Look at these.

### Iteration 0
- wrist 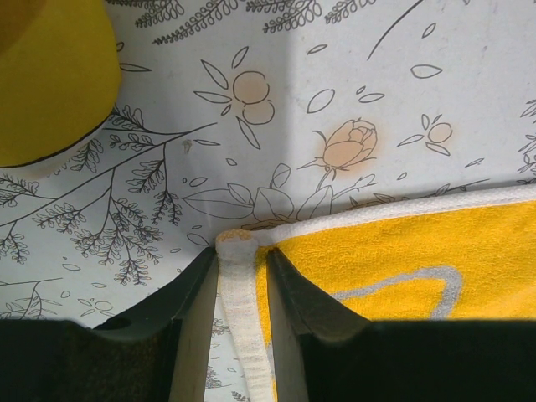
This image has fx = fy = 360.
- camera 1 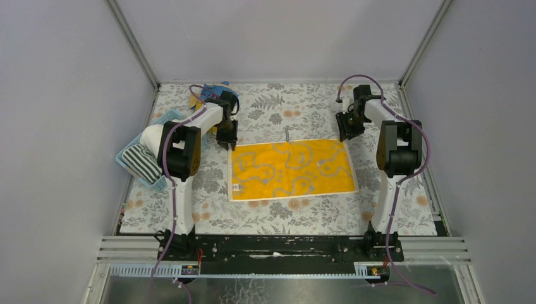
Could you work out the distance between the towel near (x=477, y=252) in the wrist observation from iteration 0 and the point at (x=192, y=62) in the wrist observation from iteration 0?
Approx. 13.8 cm

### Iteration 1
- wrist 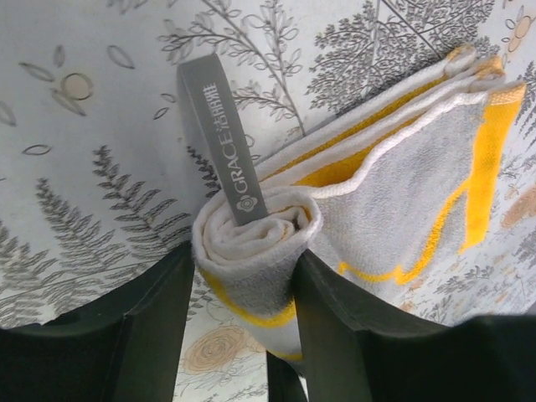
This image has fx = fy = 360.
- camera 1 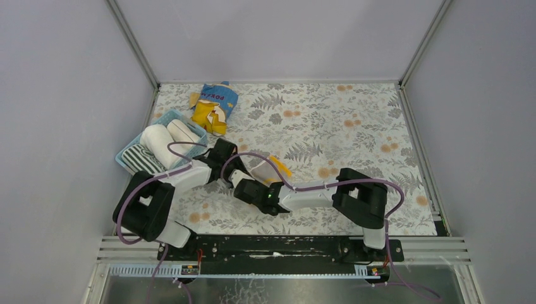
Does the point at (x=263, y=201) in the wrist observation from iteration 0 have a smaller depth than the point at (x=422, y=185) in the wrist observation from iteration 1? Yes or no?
Yes
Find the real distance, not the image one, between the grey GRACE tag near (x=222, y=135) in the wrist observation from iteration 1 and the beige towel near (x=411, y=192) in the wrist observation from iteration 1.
Approx. 10.6 cm
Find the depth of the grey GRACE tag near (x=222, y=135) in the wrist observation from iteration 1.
Approx. 11.8 cm
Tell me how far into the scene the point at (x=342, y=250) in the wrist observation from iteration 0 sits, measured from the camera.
Approx. 14.9 cm
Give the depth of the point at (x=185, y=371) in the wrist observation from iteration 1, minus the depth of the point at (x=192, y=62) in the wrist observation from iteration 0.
10.1 cm
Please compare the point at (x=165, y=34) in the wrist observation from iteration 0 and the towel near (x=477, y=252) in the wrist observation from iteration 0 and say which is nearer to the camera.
The point at (x=165, y=34) in the wrist observation from iteration 0
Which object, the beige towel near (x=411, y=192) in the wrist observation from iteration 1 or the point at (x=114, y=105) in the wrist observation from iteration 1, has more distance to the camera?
The beige towel near (x=411, y=192) in the wrist observation from iteration 1
